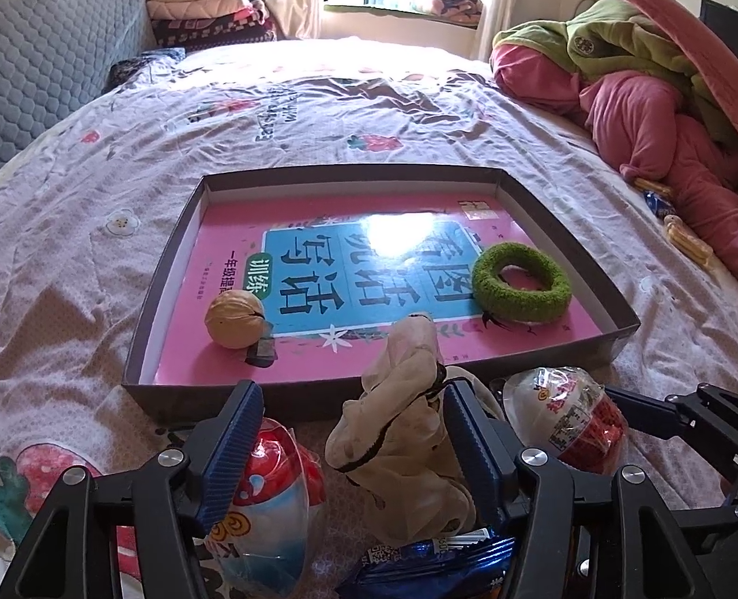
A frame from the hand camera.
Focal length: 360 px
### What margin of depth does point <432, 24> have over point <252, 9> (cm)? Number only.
84.0

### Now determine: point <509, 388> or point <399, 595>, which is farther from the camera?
point <509, 388>

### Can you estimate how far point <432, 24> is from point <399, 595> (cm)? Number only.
314.3

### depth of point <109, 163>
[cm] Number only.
34.0

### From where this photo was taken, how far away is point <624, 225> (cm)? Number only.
36.5

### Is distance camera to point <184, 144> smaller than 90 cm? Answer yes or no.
yes

